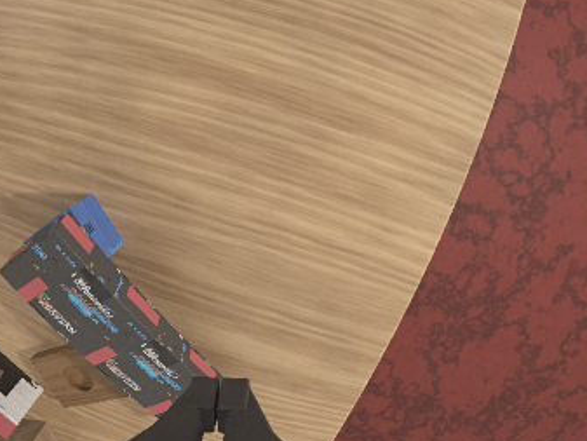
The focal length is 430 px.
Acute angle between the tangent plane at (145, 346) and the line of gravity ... 78°
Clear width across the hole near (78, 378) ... 2.3 centimeters
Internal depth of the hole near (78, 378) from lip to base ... 0.5 centimeters
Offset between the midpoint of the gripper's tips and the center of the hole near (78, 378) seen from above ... 16.1 centimeters
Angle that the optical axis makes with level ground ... 71°
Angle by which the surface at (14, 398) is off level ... 90°
